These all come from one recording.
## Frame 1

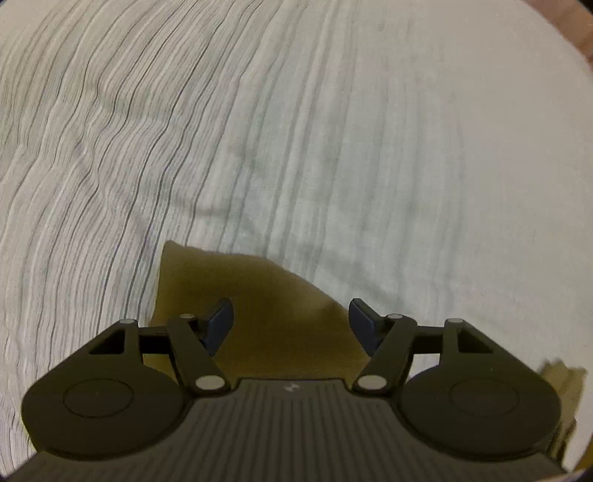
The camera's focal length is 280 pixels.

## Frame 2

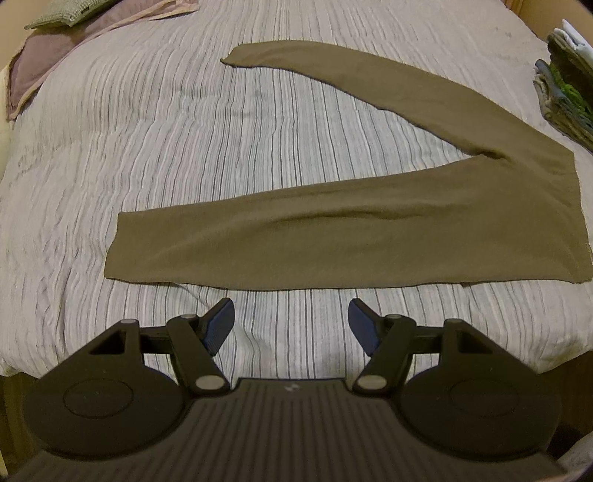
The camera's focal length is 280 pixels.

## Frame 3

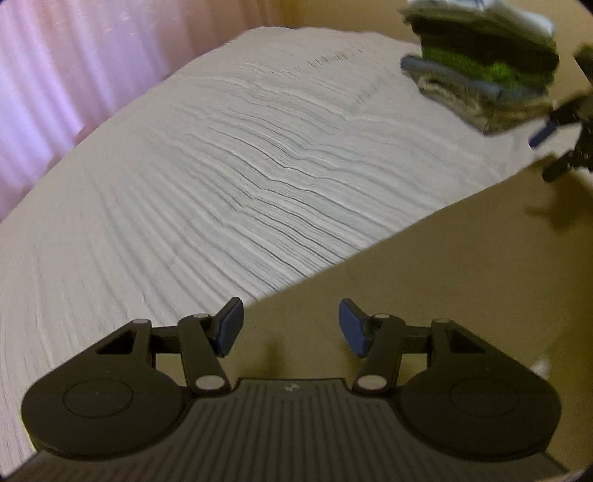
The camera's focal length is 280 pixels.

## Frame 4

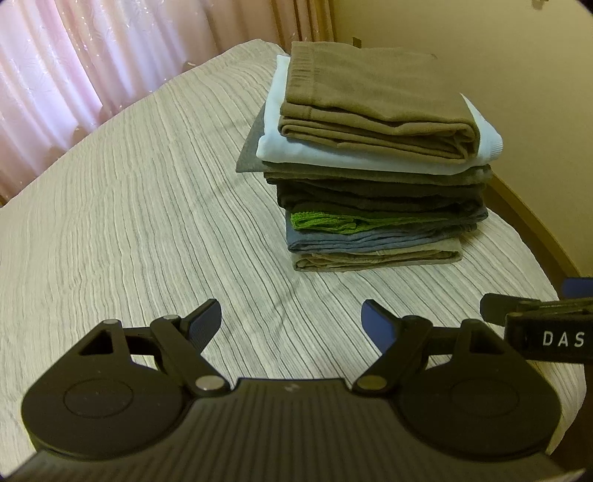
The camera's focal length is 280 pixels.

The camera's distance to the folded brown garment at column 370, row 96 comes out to 8.3 inches.
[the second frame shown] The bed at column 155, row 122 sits 16.9 inches from the camera.
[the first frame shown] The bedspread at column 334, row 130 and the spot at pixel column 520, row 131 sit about 10.5 inches from each other.
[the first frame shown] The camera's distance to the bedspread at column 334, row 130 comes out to 7.4 inches.
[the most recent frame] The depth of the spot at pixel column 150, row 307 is 17.6 inches.
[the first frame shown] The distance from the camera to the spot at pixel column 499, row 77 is 9.6 inches.
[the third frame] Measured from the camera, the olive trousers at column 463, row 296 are 8.6 inches away.
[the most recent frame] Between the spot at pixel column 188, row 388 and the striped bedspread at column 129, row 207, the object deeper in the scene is the striped bedspread at column 129, row 207.
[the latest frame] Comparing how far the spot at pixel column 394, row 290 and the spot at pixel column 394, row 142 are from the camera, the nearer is the spot at pixel column 394, row 142.
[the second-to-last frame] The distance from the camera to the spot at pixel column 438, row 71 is 15.4 inches.
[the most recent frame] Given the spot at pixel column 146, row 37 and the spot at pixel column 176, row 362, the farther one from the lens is the spot at pixel column 146, row 37.
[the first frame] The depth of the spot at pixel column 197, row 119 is 6.7 inches.
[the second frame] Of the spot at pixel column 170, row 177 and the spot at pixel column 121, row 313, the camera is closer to the spot at pixel column 121, row 313.
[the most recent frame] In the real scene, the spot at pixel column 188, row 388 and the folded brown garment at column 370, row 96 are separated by 9.6 inches, point to point.
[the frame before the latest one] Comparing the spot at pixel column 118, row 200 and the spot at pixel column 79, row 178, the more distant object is the spot at pixel column 79, row 178.
